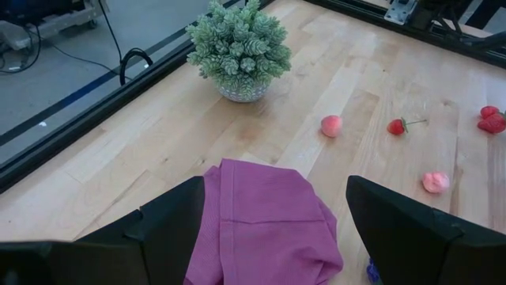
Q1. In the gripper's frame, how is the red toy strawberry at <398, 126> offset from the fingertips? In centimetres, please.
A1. Go 22.0 cm to the right, 5.7 cm down and 30.2 cm forward.

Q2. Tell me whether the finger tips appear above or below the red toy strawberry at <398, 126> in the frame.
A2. The finger tips appear below the red toy strawberry at <398, 126> in the frame.

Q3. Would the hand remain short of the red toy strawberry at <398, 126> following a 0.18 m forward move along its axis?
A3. Yes.

